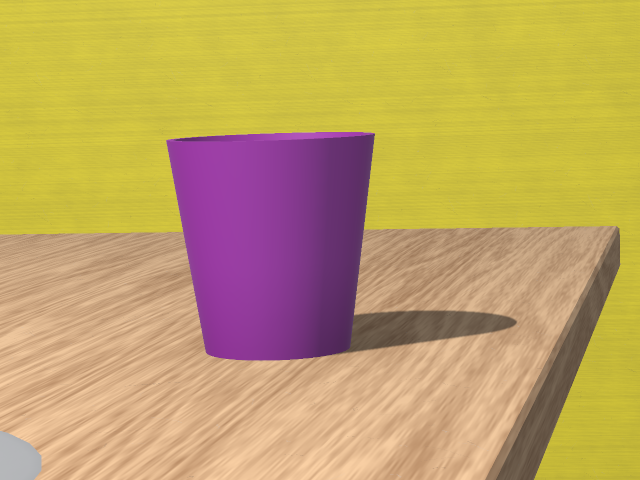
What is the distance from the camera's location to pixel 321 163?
711 mm

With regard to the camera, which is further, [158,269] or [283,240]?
[158,269]

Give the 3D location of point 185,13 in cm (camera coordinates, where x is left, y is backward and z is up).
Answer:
(24.4, -326.9, 41.1)

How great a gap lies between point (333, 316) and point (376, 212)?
8.342 feet

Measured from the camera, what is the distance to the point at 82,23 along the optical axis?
10.789 ft

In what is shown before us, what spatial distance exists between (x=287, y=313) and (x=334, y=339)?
26 millimetres

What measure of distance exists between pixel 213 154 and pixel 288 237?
44mm

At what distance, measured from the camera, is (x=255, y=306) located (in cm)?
72.0

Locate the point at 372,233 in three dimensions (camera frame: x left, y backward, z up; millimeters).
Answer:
(-37, -1278, 5)

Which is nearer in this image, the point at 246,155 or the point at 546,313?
the point at 246,155

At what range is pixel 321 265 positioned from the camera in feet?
2.365

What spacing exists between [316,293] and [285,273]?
0.016 metres

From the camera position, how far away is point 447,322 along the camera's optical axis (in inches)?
32.16

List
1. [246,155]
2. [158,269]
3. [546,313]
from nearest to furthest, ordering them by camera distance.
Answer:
[246,155]
[546,313]
[158,269]

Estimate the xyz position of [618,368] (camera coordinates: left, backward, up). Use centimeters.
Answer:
(-53.9, -325.5, -23.2)

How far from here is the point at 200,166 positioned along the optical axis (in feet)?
2.348

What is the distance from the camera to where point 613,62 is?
3204mm

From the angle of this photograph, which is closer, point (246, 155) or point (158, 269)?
point (246, 155)

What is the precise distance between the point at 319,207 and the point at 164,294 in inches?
10.23

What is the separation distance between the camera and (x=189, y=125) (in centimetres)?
328.8

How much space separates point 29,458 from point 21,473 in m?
0.014

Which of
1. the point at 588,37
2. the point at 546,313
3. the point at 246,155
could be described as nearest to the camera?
the point at 246,155

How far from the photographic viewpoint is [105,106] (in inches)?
129.89
